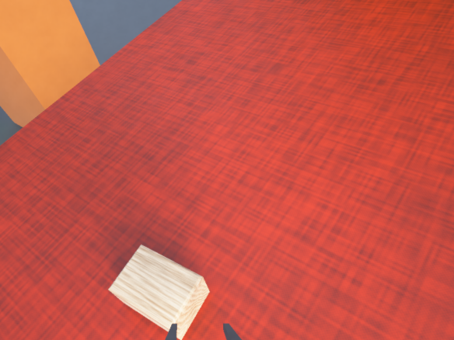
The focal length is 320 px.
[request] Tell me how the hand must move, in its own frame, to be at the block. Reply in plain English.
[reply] The gripper-frame move from the fingertips to the block is 0.022 meters left, 0.012 meters up and 0.029 meters forward.
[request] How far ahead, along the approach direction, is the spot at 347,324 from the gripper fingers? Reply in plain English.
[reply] Depth-wise, along the approach, the spot at 347,324 lies in front of the fingers by 0.022 meters.
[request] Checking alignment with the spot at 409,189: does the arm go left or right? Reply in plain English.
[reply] To reach the spot at 409,189, the hand has to go right.
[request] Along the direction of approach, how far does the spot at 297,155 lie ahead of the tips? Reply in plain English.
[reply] Depth-wise, along the approach, the spot at 297,155 lies in front of the fingers by 0.098 meters.
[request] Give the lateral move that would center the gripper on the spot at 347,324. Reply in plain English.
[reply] To be in line with the spot at 347,324, the fingertips should slide 0.088 meters right.
